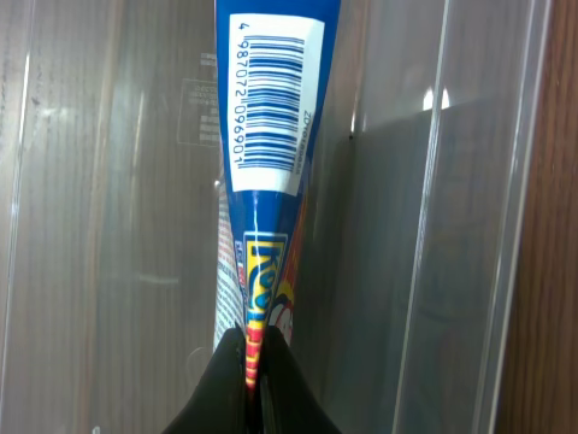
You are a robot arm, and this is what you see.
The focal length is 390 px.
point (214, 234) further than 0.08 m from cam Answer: yes
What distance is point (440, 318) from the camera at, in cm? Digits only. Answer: 20.3
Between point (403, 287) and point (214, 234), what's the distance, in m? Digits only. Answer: 0.096
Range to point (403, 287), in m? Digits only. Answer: 0.198
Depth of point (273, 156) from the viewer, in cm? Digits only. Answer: 7.7
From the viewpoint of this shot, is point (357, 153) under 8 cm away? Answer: no
